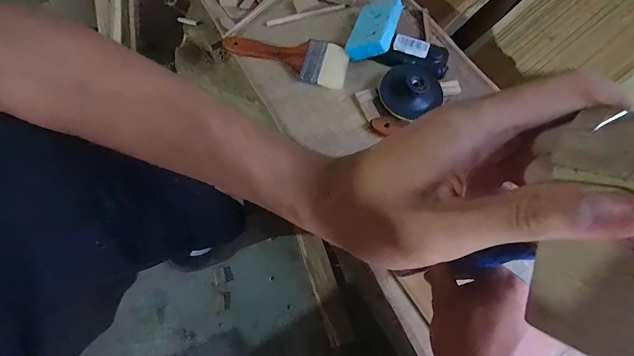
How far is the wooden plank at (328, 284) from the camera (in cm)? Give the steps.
Edge pixels: (306, 234), (345, 346)
Actual span across the view ≈ 23.6 cm
Span in the image = √((345 − 306)² + (346 − 234)²) = 119 px
Focal length ≈ 340 px
Depth = focal length × actual span / span in the image = 340 × 23.6 / 119 = 67.4 cm
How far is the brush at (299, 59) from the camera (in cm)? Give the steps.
Edge pixels: (220, 41), (347, 69)
Actual span across the view ≈ 19.0 cm
Span in the image = √((347 − 220)² + (69 − 41)²) = 130 px
Depth = focal length × actual span / span in the image = 340 × 19.0 / 130 = 49.7 cm
